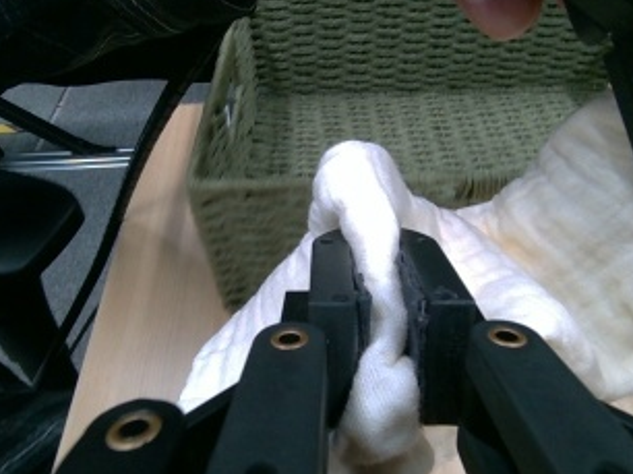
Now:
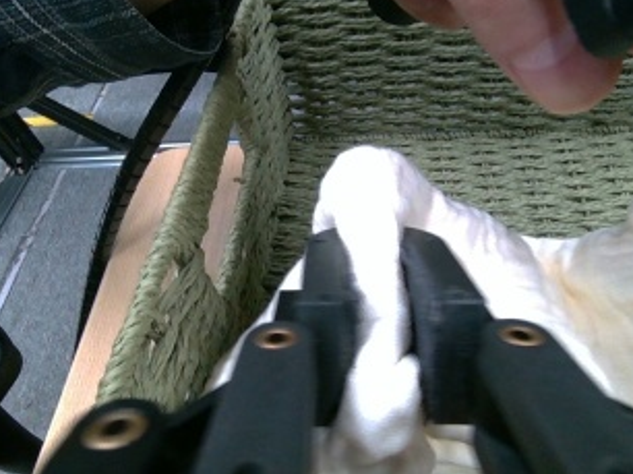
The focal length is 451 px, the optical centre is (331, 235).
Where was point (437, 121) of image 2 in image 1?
[353, 85]
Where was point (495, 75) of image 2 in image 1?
[386, 53]
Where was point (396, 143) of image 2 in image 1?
[328, 103]
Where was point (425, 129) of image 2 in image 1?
[346, 91]
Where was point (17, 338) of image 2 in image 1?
out of view
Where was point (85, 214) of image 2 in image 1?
hidden
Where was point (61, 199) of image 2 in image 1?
hidden
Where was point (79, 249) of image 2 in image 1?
hidden
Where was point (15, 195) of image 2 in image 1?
out of view
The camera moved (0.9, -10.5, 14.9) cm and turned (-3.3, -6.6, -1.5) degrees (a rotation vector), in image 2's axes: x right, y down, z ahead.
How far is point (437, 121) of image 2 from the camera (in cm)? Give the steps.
In image 1: (353, 85)
Lens distortion: small
Corrected for the turn = (353, 85) rotated by (3.3, 6.6, 1.5) degrees = (411, 55)
Parallax in y = 55 - 121 = -66 px
Pixels from centre = 55 - 235 = -180 px
Depth = (focal length * move down - pixels from centre * move ahead) / parallax = (451 * (-10.5) - (-180) * 14.9) / (-66) = (-4735.5 - (-2682)) / (-66) = -2053.5 / (-66) = 31.1 cm
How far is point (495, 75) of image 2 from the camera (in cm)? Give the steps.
In image 1: (386, 53)
Lens distortion: small
Corrected for the turn = (386, 53) rotated by (3.3, 6.6, 1.5) degrees = (447, 20)
Parallax in y = 20 - 75 = -55 px
Pixels from centre = 20 - 235 = -215 px
Depth = (focal length * move down - pixels from centre * move ahead) / parallax = (451 * (-10.5) - (-215) * 14.9) / (-55) = (-4735.5 - (-3203.5)) / (-55) = -1532 / (-55) = 27.9 cm
